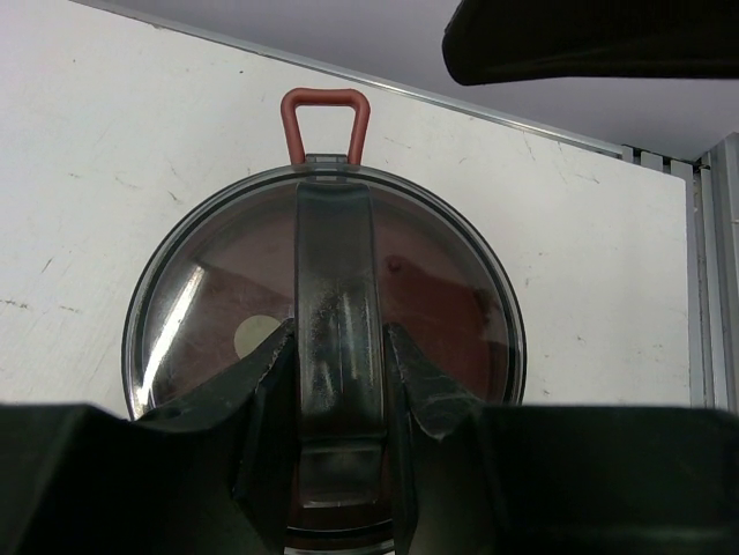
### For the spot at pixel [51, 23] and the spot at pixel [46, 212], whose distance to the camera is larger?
the spot at pixel [51, 23]

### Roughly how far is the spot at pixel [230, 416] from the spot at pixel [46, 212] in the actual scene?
34.6 centimeters

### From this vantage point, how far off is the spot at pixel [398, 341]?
12.2 centimeters

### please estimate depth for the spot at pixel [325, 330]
12.5 centimeters

